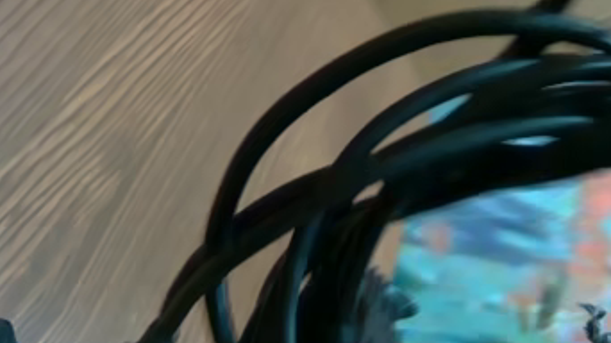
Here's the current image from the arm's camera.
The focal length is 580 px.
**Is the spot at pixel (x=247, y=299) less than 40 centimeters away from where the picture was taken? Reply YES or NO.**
NO

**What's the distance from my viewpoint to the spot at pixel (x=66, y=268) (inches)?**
The depth is 15.9 inches.

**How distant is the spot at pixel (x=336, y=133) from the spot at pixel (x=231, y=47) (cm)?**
I'd say 18.2 centimeters.

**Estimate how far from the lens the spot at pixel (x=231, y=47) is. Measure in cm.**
59.4 centimeters, roughly.

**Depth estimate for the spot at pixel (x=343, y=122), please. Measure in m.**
0.727 meters or so.

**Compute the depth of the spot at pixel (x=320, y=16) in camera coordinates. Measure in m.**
It's about 0.747 meters away.

